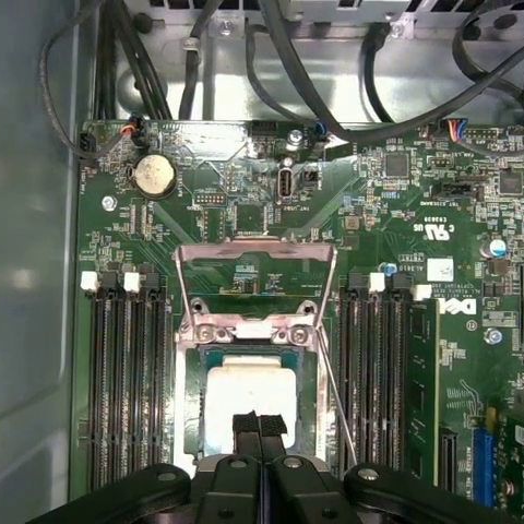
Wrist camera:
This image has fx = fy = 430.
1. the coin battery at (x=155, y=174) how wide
2.0 centimetres
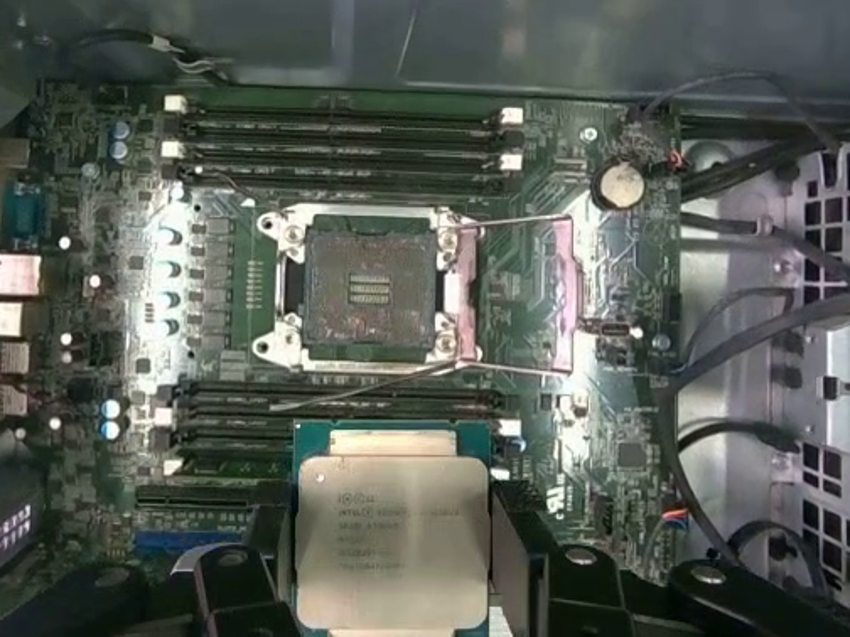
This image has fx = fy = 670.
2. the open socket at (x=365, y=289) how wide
8.6 centimetres
